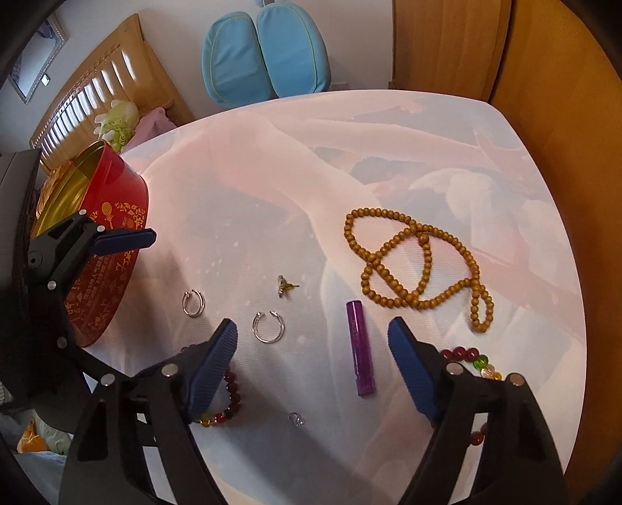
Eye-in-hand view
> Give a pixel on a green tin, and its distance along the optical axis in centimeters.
Green tin not found.
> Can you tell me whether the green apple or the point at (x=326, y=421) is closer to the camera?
Not in the image.
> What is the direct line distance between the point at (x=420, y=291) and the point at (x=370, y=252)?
4.4 centimetres.
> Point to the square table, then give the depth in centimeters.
(x=447, y=128), 19.8 centimetres
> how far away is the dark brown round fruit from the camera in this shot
Not in this picture.
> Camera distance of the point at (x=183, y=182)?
22.6 centimetres.
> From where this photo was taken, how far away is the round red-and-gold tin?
18.3 centimetres.
